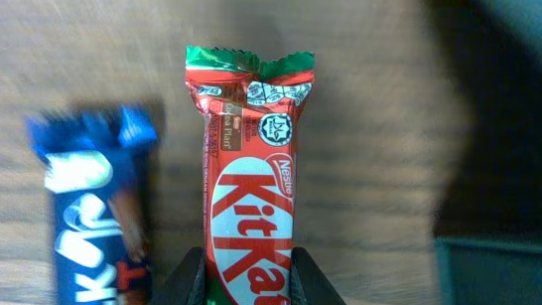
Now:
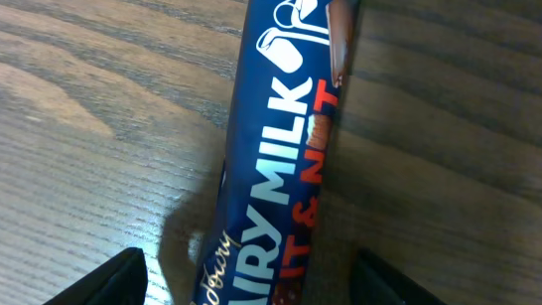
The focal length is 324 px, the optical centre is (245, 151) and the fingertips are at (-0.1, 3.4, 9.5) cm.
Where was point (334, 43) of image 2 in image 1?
[126, 230]
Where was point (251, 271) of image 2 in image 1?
out of view
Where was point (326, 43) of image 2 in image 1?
[119, 233]
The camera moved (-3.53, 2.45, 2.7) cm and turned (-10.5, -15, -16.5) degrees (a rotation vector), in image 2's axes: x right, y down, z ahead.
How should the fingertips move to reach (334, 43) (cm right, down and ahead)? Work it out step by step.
Same point in image 1: (126, 230)
Lens distortion: small
Without the rotation = (126, 230) rotated by (10.5, 15, 16.5) degrees = (208, 144)
Shift in x = 208 - 334 = -126 px
Pixels from centre = 208 - 245 = -37 px
Depth = (focal length * move right - pixels from centre * move ahead) / shift = (324 * (-3.53) - (-37) * 2.7) / (-126) = (-1143.72 - (-99.9)) / (-126) = -1043.82 / (-126) = 8.3 cm
Right of the camera = (x - centre x) * depth / focal length = (334 - 245) * 8.3 / 324 = 2.3 cm
Down from the camera = (y - centre y) * depth / focal length = (43 - 151) * 8.3 / 324 = -2.8 cm
Offset = (right, down, depth) - fingertips = (2.3, -2.8, 8.3) - (-0.1, 3.4, 9.5) = (2.4, -6.2, -1.2) cm
Between the fingers? no
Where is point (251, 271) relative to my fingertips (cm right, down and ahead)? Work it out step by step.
Same point in image 1: out of view, so can't triangulate
Depth ≈ 8.1 cm
Right of the camera = (x - centre x) * depth / focal length = (251 - 245) * 8.1 / 324 = 0.1 cm
Down from the camera = (y - centre y) * depth / focal length = (271 - 151) * 8.1 / 324 = 3.0 cm
Offset = (right, down, depth) - fingertips = (0.1, 3.0, 8.1) - (-0.1, 3.4, 9.5) = (0.2, -0.4, -1.4) cm
Between the fingers? yes
